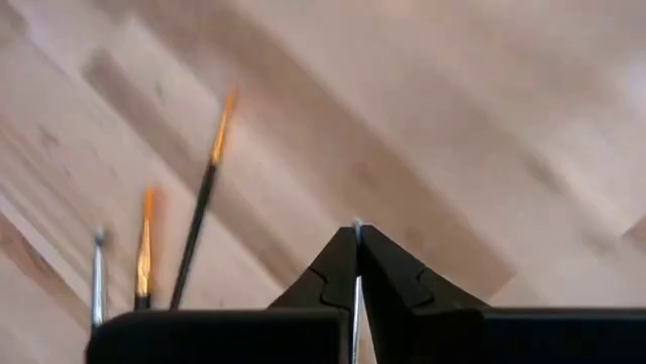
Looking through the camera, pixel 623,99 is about 14.4 centimeters away.
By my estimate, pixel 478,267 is 15.2 centimeters from the camera.
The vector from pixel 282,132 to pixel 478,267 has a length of 11.4 centimeters.
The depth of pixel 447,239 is 15.4 centimeters.
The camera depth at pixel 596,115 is 14.5 centimeters.
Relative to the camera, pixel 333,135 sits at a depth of 15.9 centimeters.
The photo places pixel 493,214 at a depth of 15.1 centimeters.
